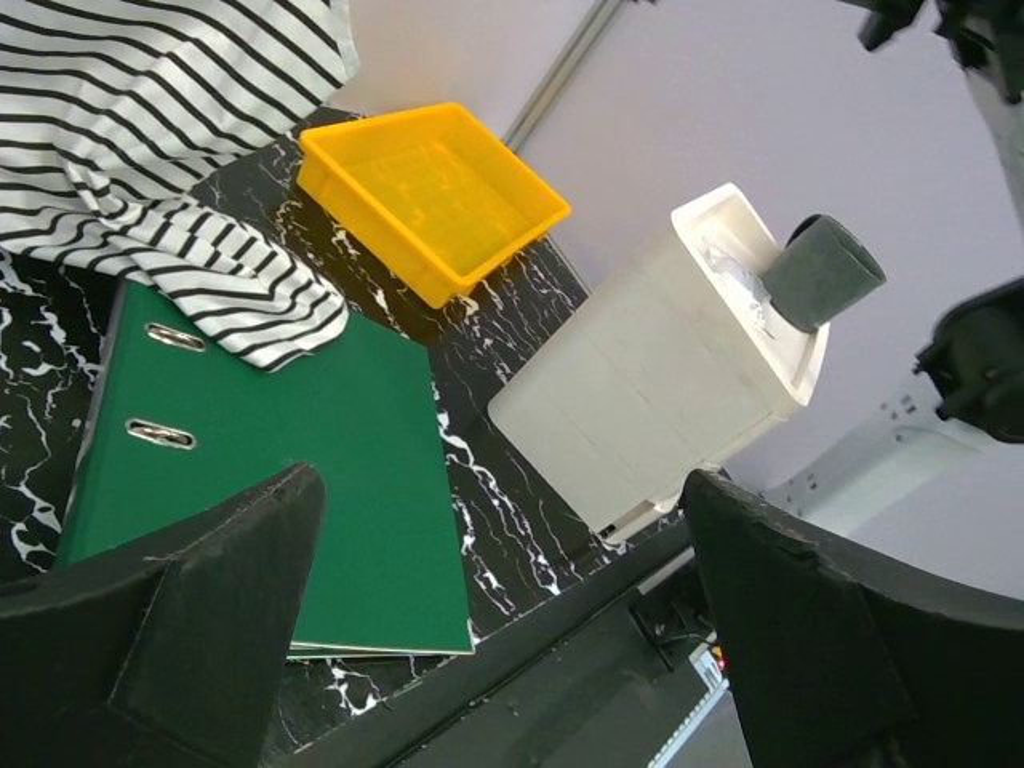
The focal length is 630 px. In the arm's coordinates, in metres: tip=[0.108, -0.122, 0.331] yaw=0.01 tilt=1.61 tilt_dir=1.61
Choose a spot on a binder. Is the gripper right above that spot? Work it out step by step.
Binder: at (189, 424)
Spot straight below the gripper: (189, 752)
Offset right in the picture ≈ -0.071 m
Offset up in the picture ≈ 0.166 m
Picture right, in the arm's axes = (cos(yaw), sin(yaw)) = (cos(0.01), sin(0.01)) = (1.000, 0.010)
Picture up, in the arm's axes = (-sin(yaw), cos(yaw)) = (-0.010, 1.000)
Move = offset right × picture right + offset up × picture up = -0.071 × (1.000, 0.010) + 0.166 × (-0.010, 1.000) = (-0.073, 0.165) m
Target = tip + move = (0.108, -0.122) + (-0.073, 0.165) = (0.035, 0.043) m
Distance to move = √((-0.073)² + 0.165²) = 0.180 m
Lined up (within 0.02 m)? 0.180 ≥ 0.02, so no
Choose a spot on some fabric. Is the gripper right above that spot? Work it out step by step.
Fabric: at (133, 96)
Spot straight below the gripper: (189, 752)
Offset right in the picture ≈ -0.185 m
Offset up in the picture ≈ 0.328 m
Picture right, in the arm's axes = (cos(yaw), sin(yaw)) = (cos(0.01), sin(0.01)) = (1.000, 0.010)
Picture up, in the arm's axes = (-sin(yaw), cos(yaw)) = (-0.010, 1.000)
Move = offset right × picture right + offset up × picture up = -0.185 × (1.000, 0.010) + 0.328 × (-0.010, 1.000) = (-0.188, 0.326) m
Target = tip + move = (0.108, -0.122) + (-0.188, 0.326) = (-0.080, 0.204) m
Distance to move = √((-0.188)² + 0.326²) = 0.376 m
Lined up (within 0.02 m)? 0.376 ≥ 0.02, so no
